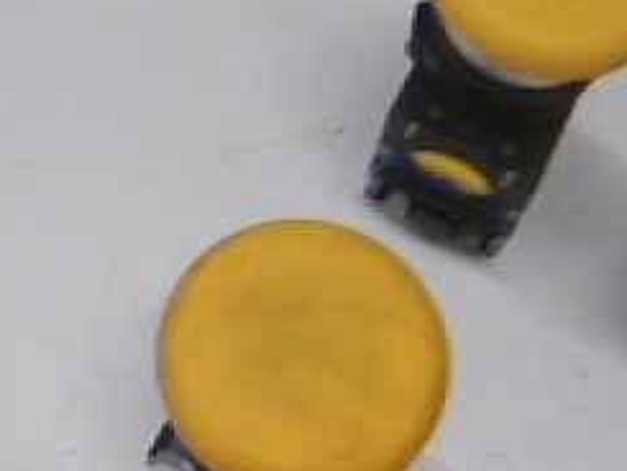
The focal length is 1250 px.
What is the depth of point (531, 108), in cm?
19.9
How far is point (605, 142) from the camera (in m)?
0.257
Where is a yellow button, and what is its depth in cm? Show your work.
Position in the image: (308, 354)
Opposite edges: (159, 362), (449, 362)
Span in pixels = 449 - 159 = 290 px
Real span ≈ 3.7 cm
Distance = focal length × real span / span in pixels = 1250 × 3.7 / 290 = 15.9 cm
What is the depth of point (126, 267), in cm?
23.7
